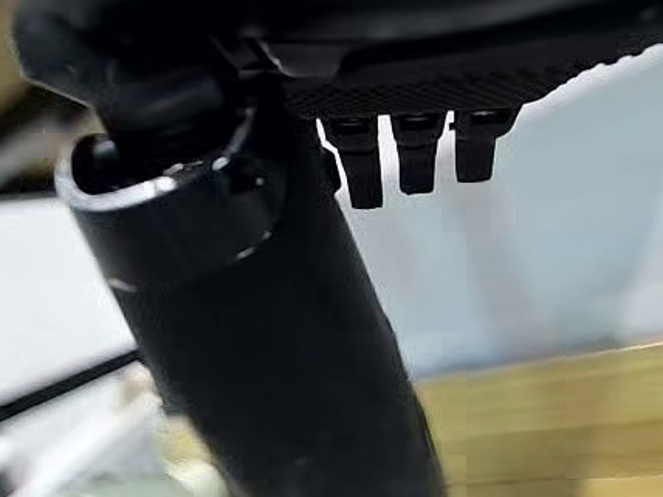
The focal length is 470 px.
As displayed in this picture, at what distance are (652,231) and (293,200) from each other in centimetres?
27.7

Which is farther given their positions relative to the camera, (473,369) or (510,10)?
(473,369)

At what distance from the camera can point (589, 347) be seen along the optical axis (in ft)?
0.948

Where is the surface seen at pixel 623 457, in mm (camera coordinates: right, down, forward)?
(160, 114, 253)

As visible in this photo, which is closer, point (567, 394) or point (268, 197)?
point (268, 197)

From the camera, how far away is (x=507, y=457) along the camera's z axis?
0.287 meters

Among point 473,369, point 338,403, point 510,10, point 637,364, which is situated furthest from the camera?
point 473,369

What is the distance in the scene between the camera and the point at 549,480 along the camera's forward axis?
27.5cm

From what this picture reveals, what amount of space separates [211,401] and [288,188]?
0.033m

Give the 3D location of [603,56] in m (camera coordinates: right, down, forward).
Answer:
(0.035, -0.025, 0.057)

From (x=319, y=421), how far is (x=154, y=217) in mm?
39

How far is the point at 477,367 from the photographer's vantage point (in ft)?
1.073

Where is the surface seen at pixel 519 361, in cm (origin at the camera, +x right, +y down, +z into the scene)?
(12.6, 7.6, 31.1)

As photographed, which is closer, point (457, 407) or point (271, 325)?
point (271, 325)

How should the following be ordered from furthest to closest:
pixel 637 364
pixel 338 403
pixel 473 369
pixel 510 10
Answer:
pixel 473 369 > pixel 637 364 > pixel 338 403 > pixel 510 10

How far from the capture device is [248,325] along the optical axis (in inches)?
2.55

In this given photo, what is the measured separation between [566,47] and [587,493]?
0.947ft

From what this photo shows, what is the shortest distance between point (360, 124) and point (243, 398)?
0.063 meters

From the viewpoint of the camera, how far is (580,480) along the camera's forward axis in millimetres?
265

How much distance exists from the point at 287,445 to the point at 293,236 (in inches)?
1.33

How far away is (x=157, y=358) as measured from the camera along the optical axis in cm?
6.9

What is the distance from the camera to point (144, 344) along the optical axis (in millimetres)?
69

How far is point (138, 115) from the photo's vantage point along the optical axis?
0.190 ft
